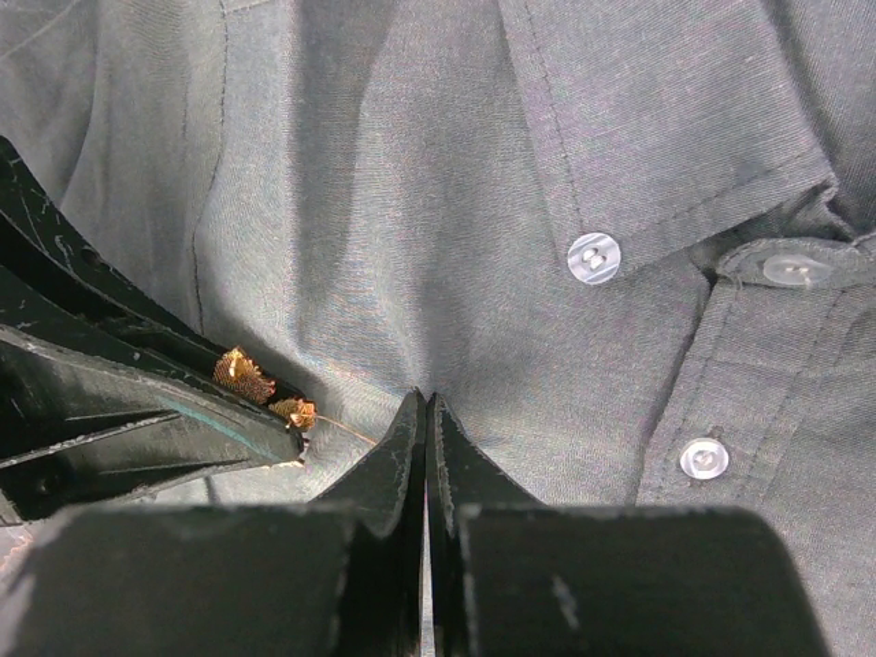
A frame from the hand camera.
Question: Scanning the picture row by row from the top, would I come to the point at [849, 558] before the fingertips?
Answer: no

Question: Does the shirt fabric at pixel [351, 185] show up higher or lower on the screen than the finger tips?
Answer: higher

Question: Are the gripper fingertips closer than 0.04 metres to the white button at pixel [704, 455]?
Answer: no

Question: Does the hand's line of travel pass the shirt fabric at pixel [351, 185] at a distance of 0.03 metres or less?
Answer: no

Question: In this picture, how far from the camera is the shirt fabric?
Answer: 0.156 metres

